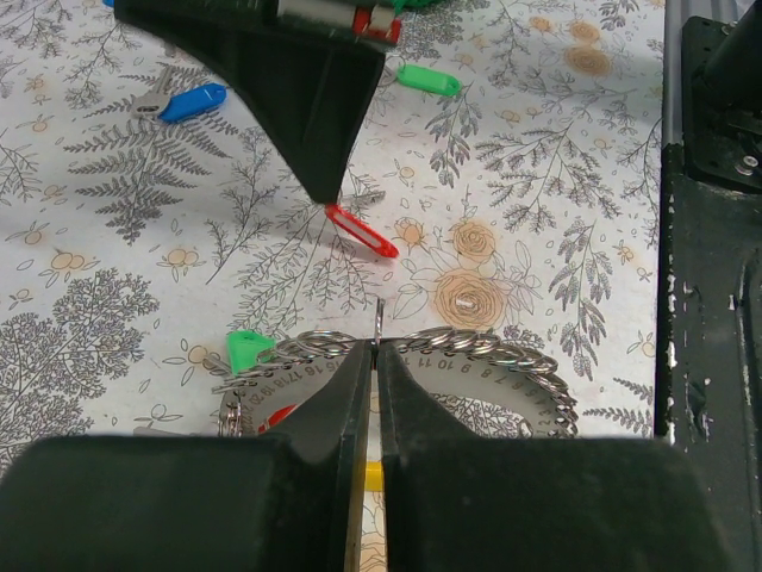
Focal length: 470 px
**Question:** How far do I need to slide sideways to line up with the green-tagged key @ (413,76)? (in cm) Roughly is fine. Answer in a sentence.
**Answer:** Compared with the fingertips, the green-tagged key @ (413,76) sits off to the side by 3 centimetres to the right.

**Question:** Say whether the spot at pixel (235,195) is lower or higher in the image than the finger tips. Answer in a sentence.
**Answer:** In the image, the spot at pixel (235,195) appears higher than the finger tips.

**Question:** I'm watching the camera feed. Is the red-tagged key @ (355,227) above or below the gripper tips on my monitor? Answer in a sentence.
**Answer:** In the image, the red-tagged key @ (355,227) is above the gripper tips.

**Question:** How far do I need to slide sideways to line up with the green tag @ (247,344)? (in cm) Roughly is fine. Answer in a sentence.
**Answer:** Compared with the fingertips, the green tag @ (247,344) sits off to the side by 6 centimetres to the left.

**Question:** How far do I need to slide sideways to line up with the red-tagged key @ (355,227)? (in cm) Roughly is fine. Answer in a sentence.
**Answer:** Compared with the fingertips, the red-tagged key @ (355,227) sits off to the side by 1 centimetre to the left.

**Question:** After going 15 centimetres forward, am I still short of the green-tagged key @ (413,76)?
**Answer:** Yep

